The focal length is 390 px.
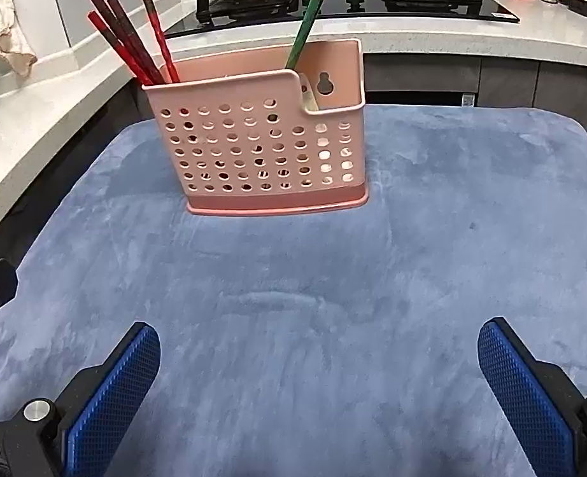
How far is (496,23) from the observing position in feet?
1.973

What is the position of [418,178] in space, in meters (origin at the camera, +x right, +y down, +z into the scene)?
(0.128, -0.061, 0.389)

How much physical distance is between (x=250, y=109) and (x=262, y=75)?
0.033 m

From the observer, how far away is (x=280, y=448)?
231mm

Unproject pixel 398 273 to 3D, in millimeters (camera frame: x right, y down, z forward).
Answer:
(85, 29, 313)

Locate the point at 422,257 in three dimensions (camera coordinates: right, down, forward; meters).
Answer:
(0.108, 0.017, 0.320)

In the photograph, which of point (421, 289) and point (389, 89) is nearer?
point (421, 289)

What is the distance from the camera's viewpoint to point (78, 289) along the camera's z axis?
35.1 centimetres

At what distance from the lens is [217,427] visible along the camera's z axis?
24.6cm

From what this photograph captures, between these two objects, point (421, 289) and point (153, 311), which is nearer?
point (421, 289)

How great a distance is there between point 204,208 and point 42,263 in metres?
0.203

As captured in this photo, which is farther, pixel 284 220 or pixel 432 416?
pixel 284 220

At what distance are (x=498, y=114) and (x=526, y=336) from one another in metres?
0.334

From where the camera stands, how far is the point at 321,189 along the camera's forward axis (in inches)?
14.29

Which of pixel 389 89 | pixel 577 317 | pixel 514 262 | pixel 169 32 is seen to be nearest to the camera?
pixel 577 317

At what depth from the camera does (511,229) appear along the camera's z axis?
32.4 cm

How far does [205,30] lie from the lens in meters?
0.721

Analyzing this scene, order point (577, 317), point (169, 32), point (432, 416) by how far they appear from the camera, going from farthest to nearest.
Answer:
1. point (169, 32)
2. point (577, 317)
3. point (432, 416)

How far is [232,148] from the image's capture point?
0.337 m

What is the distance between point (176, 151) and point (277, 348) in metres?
0.199

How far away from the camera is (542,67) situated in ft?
1.882

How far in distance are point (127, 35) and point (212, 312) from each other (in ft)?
0.791

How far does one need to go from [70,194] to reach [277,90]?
34.3 cm
